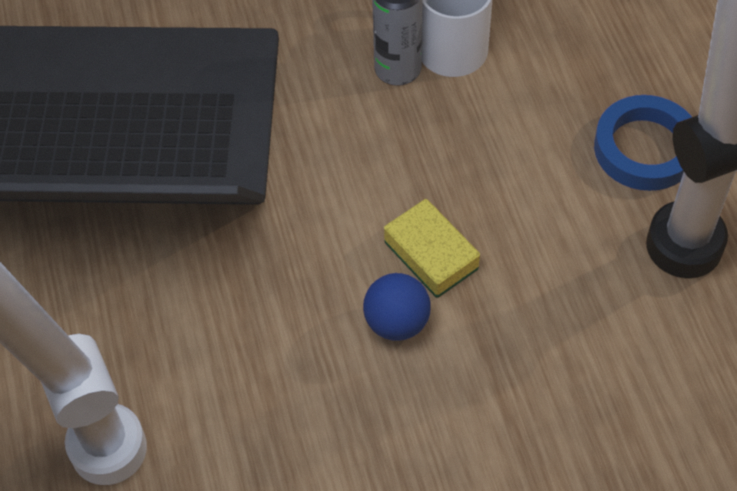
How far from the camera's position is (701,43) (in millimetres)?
1515

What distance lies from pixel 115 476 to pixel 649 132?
26.56 inches

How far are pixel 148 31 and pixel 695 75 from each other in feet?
2.045

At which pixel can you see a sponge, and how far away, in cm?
(431, 248), 134.3 cm

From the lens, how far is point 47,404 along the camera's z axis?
1295 millimetres

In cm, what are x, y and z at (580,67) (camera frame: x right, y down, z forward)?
(23.9, -20.1, 150.1)

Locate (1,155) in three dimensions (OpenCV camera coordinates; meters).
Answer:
(-0.397, -0.098, 1.439)

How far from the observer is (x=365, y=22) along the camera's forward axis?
5.060 ft

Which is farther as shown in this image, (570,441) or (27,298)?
(570,441)

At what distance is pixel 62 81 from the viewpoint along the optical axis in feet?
4.891

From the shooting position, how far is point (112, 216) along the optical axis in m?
1.409

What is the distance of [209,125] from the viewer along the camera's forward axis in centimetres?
145.3

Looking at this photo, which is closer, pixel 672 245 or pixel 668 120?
pixel 672 245

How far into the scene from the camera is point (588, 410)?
1.280 meters

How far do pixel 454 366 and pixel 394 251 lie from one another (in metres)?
0.142

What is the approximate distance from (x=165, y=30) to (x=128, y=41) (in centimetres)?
4.4

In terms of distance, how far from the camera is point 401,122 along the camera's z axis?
4.809ft

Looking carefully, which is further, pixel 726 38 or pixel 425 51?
pixel 425 51
